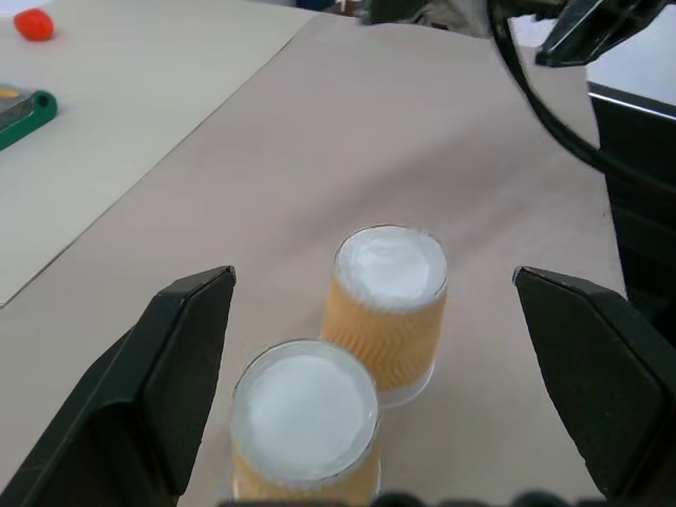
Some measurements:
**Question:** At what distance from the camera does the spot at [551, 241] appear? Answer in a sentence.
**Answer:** The distance between the lens and the spot at [551, 241] is 32.4 cm.

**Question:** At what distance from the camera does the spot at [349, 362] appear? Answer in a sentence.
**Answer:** The distance between the lens and the spot at [349, 362] is 15.2 cm.

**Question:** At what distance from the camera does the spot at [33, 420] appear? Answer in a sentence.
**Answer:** The distance between the lens and the spot at [33, 420] is 21.6 cm.

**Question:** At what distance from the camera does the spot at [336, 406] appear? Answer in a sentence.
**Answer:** The distance between the lens and the spot at [336, 406] is 14.0 cm.

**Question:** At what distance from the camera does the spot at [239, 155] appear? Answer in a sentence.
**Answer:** The distance between the lens and the spot at [239, 155] is 39.7 cm.

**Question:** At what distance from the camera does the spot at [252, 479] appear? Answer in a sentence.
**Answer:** The distance between the lens and the spot at [252, 479] is 13.4 cm.

